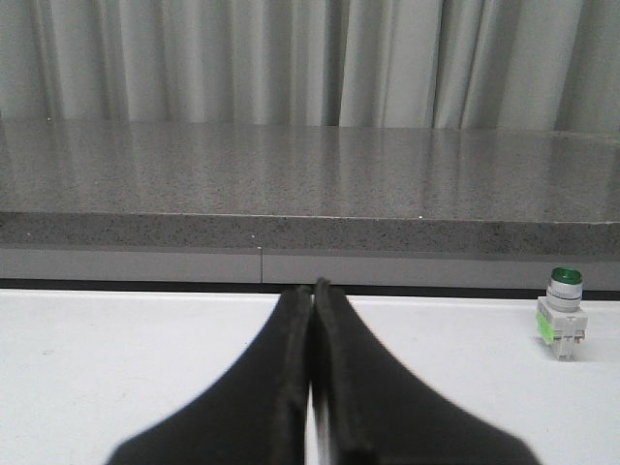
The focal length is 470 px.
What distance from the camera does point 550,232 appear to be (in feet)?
1.673

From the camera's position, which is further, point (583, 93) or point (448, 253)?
point (583, 93)

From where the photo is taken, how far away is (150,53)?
105.7cm

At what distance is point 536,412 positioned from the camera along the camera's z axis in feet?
1.234

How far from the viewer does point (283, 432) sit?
0.204 feet

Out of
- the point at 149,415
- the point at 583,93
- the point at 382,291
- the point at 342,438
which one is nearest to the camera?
the point at 342,438

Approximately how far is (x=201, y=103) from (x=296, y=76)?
0.224 m

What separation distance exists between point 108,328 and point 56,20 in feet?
2.688

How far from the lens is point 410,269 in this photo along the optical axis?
0.545 meters

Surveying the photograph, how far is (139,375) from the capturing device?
409 mm

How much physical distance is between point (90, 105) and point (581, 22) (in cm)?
111.5

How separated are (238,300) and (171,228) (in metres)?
0.109

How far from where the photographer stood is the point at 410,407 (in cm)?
6.6

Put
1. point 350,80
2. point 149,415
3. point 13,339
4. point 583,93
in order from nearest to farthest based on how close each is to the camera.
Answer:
point 149,415 < point 13,339 < point 350,80 < point 583,93

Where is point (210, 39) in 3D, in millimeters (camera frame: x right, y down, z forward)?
(-219, -375, 1044)

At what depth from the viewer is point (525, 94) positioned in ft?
3.658

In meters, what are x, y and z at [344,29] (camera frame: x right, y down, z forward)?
(0.073, -0.394, 1.036)

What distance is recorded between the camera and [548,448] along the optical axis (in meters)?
0.342

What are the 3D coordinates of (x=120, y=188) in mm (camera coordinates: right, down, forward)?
(-239, -28, 599)

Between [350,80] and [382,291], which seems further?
[350,80]

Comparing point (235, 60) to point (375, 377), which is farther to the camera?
point (235, 60)

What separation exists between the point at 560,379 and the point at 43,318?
0.497m

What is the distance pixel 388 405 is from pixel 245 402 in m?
0.020
